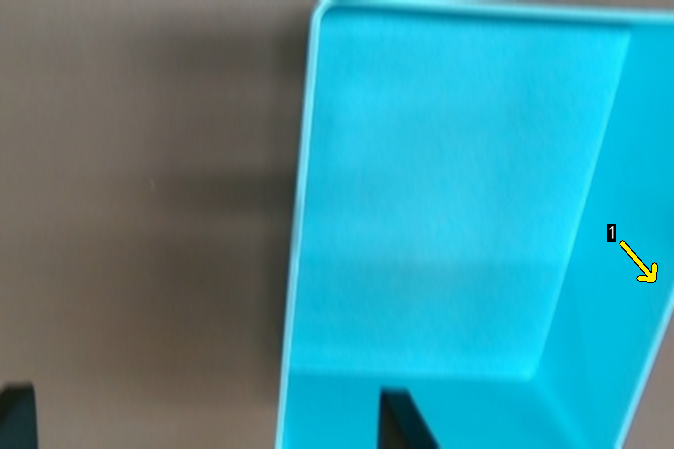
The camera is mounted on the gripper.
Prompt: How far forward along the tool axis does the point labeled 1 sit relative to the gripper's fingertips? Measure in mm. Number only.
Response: 202

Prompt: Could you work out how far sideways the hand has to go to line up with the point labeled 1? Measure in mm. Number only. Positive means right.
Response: 270

